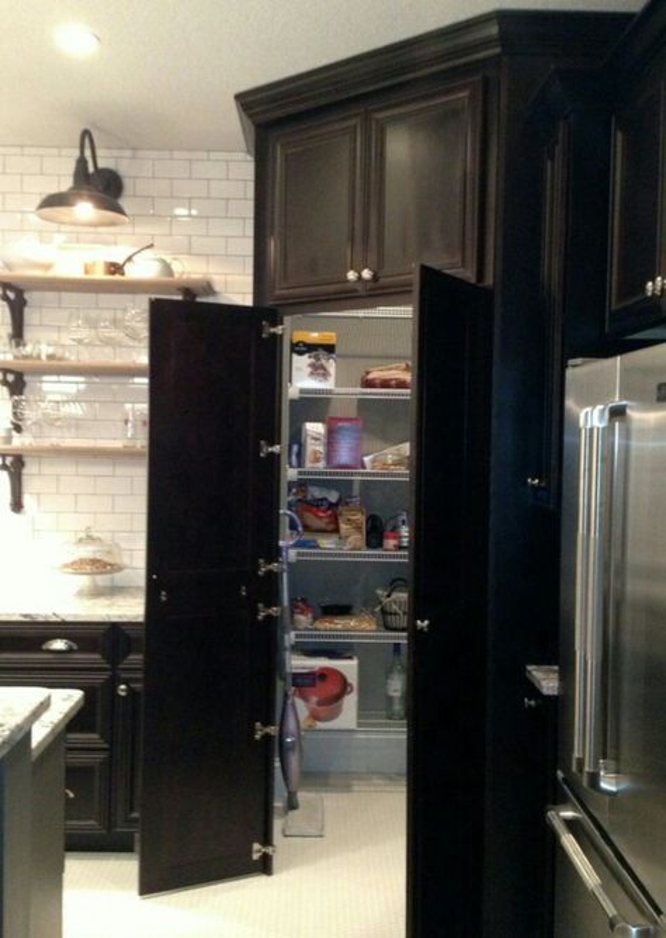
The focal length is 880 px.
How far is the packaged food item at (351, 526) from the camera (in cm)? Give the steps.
Opposite edges: (351, 502), (351, 550)
Physical size ≈ 20.6 cm
Apparent size = 550 - 502 = 48 px
Distance = focal length * physical size / apparent size = 880 * 20.6 / 48 = 377.7 cm
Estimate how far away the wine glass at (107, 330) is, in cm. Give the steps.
Opposite edges: (110, 311), (114, 349)
Physical size ≈ 15.1 cm
Apparent size = sqrt((114 - 110)^2 + (349 - 311)^2) = 38 px
Distance = focal length * physical size / apparent size = 880 * 15.1 / 38 = 349.7 cm
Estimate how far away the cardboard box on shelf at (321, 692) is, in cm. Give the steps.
Opposite edges: (325, 656), (325, 729)
Physical size ≈ 31.3 cm
Apparent size = 729 - 656 = 73 px
Distance = focal length * physical size / apparent size = 880 * 31.3 / 73 = 377.3 cm
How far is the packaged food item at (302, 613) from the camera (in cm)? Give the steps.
Opposite edges: (303, 597), (302, 629)
Physical size ≈ 13.9 cm
Apparent size = sqrt((303 - 302)^2 + (629 - 597)^2) = 32 px
Distance = focal length * physical size / apparent size = 880 * 13.9 / 32 = 382.2 cm
